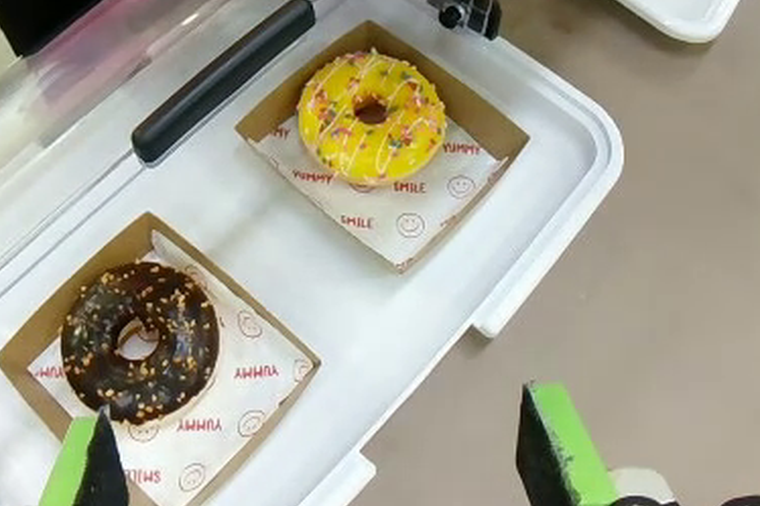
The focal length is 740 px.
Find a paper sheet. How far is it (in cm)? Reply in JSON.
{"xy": [173, 454], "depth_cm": 39.6}
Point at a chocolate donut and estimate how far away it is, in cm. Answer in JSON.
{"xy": [147, 389], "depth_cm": 38.4}
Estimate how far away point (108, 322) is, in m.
0.406
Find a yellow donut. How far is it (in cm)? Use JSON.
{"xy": [372, 120], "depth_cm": 46.7}
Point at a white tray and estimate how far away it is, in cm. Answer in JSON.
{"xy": [376, 324], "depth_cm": 43.1}
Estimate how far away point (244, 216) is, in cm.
46.5
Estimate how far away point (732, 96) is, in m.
0.510
